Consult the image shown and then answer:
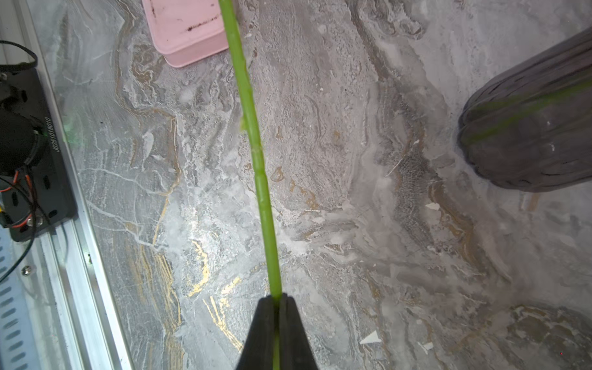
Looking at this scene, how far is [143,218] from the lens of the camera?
0.733 ft

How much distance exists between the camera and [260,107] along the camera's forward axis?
24.2 cm

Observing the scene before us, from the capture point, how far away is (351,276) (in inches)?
8.55

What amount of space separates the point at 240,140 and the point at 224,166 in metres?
0.033

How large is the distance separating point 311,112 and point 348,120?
0.133 feet

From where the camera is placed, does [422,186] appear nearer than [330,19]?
Yes

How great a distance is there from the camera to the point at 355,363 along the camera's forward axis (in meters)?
0.206

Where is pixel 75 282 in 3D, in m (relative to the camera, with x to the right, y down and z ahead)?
(-0.238, 0.098, 0.214)

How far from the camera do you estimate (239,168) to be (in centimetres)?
23.2

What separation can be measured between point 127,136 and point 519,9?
17.97 inches

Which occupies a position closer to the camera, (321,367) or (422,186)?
(321,367)

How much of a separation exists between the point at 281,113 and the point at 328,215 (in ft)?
0.379

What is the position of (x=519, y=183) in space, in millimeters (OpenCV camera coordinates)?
(197, -2, 211)

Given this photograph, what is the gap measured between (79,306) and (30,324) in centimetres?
5.5

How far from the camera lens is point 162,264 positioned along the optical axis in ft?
0.711

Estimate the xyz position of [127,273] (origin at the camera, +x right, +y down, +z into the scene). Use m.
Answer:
(-0.179, 0.088, 0.215)

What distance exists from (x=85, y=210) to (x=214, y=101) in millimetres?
185

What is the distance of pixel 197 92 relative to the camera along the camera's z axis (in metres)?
0.244

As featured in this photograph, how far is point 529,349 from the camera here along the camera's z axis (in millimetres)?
210

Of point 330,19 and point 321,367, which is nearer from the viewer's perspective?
point 321,367

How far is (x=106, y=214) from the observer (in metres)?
0.224
